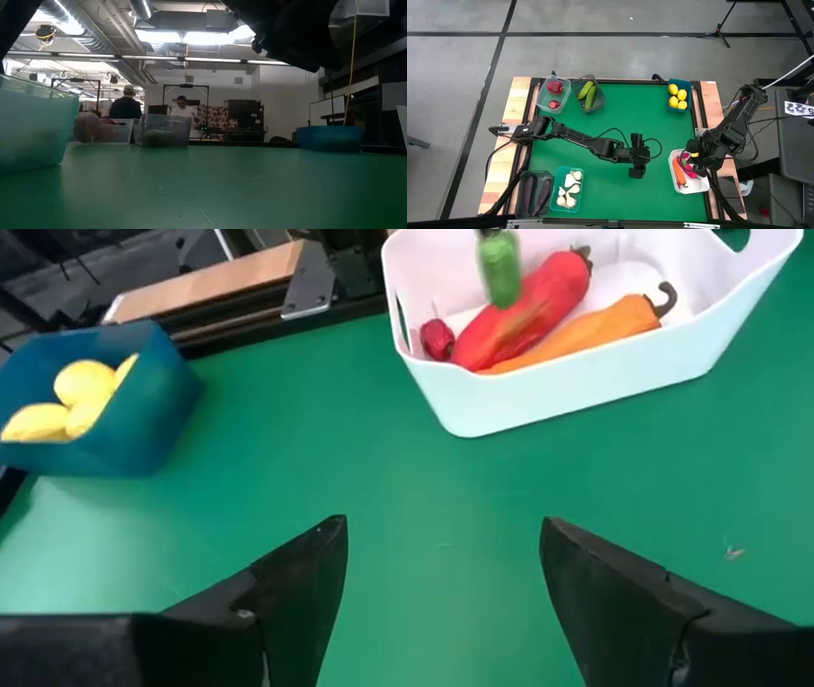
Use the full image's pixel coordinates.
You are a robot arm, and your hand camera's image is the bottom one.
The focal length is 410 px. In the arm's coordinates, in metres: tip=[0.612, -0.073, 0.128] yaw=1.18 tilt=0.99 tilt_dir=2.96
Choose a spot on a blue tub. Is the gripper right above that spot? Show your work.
Blue tub: pixel (121, 419)
Where the gripper would land: (507, 636)
Error right in the image ≈ -0.263 m
Error up in the image ≈ 0.159 m
Image right, in the arm's axes = (cos(yaw), sin(yaw)) = (cos(1.18), sin(1.18)) = (0.381, 0.925)
Image up, in the arm's axes = (-sin(yaw), cos(yaw)) = (-0.925, 0.381)
Move = error right × image right + error up × image up = -0.263 × (0.381, 0.925) + 0.159 × (-0.925, 0.381) = (-0.247, -0.183) m
Target = tip + move = (0.612, -0.073) + (-0.247, -0.183) = (0.365, -0.256) m
Length of the move = √((-0.247)² + (-0.183)²) = 0.307 m
Lined up (within 0.02 m)? 0.307 ≥ 0.02, so no
